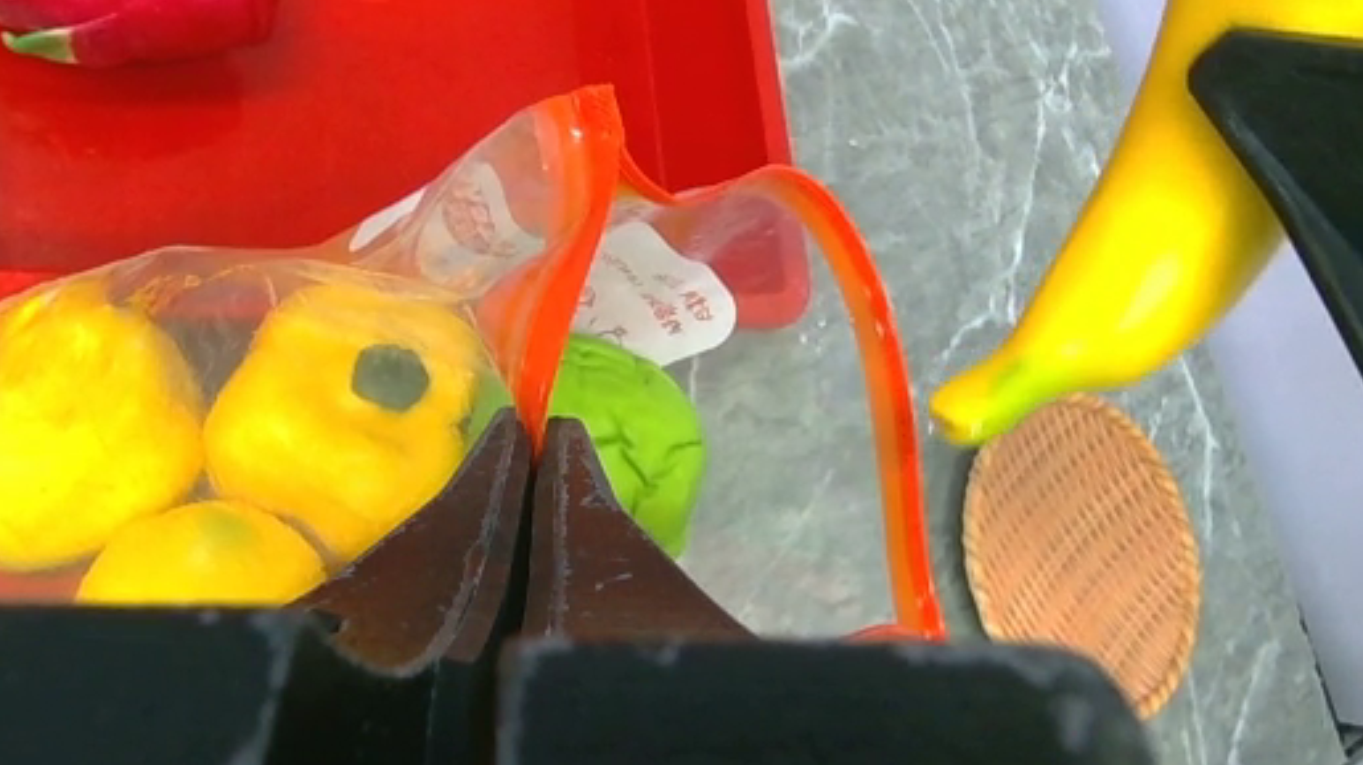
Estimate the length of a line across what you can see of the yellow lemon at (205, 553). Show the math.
Real span ≈ 5.5 cm
Endpoints: (101, 553), (313, 553)
Apparent span = 313 - 101 = 212 px
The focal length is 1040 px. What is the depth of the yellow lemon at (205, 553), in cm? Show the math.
Depth = focal length · real span / apparent span = 1040 · 5.5 / 212 = 27.0 cm
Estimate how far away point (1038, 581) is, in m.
0.551
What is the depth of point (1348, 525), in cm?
67.5
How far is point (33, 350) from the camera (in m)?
0.260
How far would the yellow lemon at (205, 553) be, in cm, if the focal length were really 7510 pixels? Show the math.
Depth = focal length · real span / apparent span = 7510 · 5.5 / 212 = 194.8 cm
